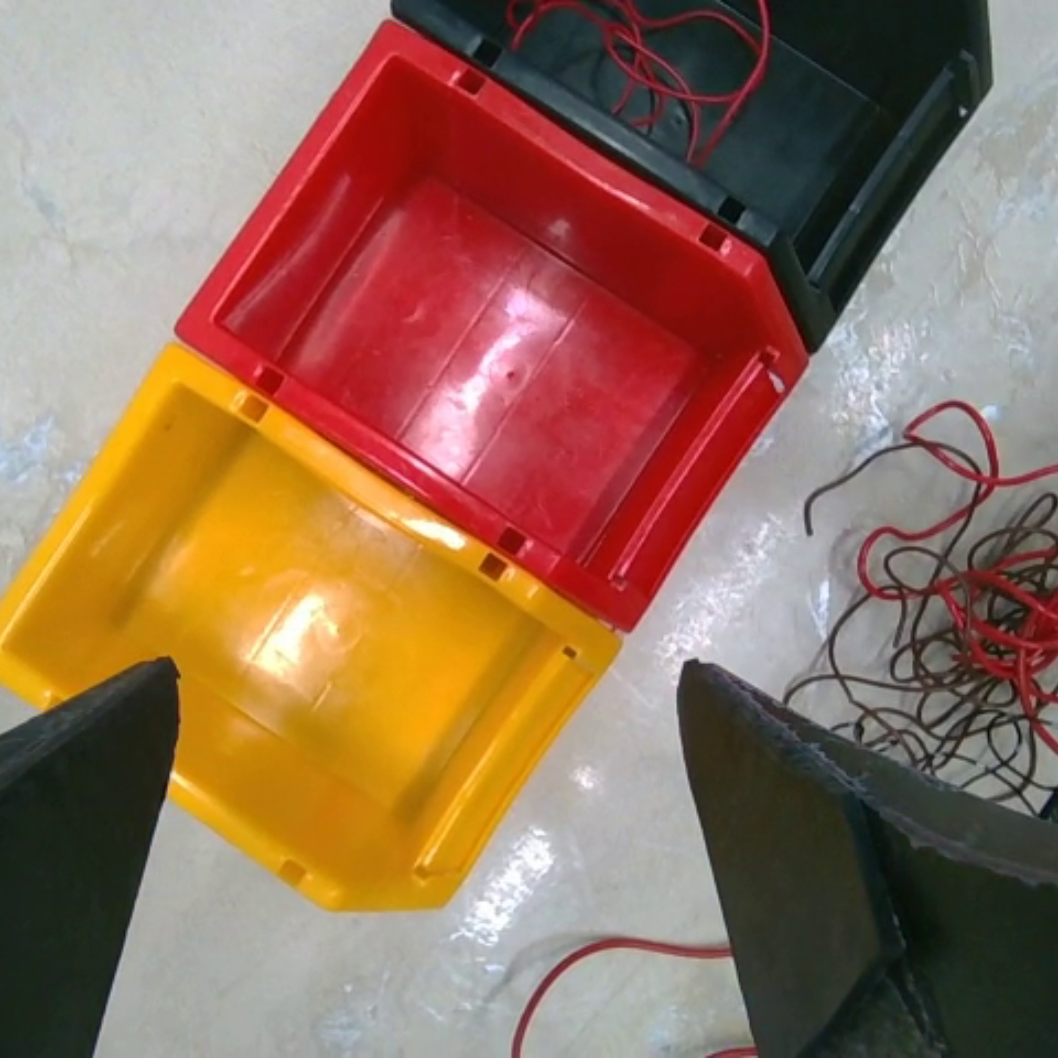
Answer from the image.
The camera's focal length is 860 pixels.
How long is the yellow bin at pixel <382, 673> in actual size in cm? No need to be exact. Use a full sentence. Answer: Judging from the image, the yellow bin at pixel <382, 673> is about 18cm long.
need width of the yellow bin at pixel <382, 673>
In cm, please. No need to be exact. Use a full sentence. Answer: Width-wise, the yellow bin at pixel <382, 673> comes in at 12cm.
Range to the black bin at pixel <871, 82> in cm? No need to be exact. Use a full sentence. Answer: From the lens, the black bin at pixel <871, 82> is about 33cm away.
